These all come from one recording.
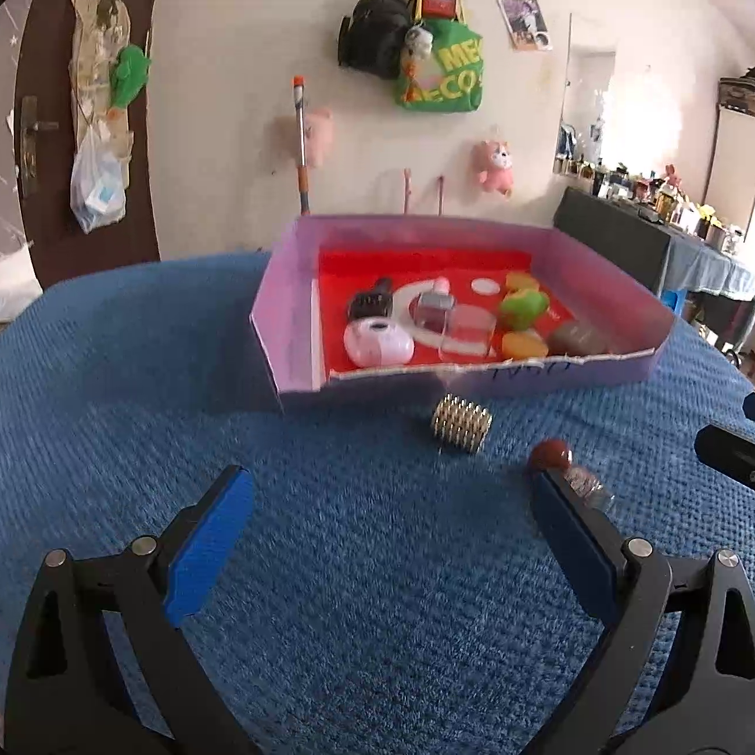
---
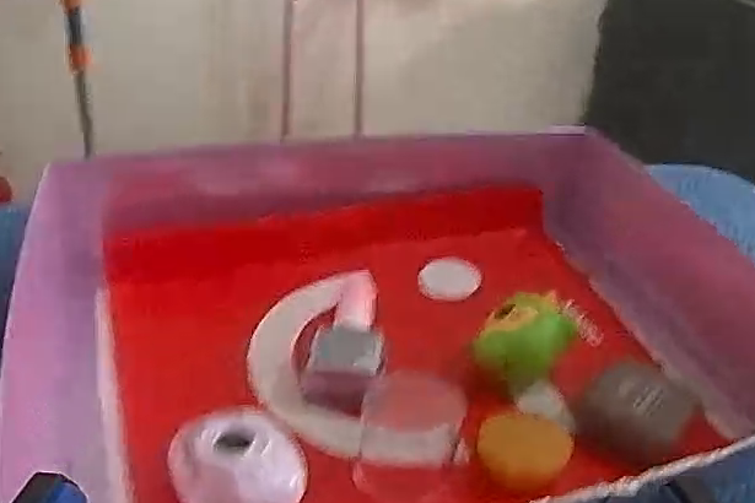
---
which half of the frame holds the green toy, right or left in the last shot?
right
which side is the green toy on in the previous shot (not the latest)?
right
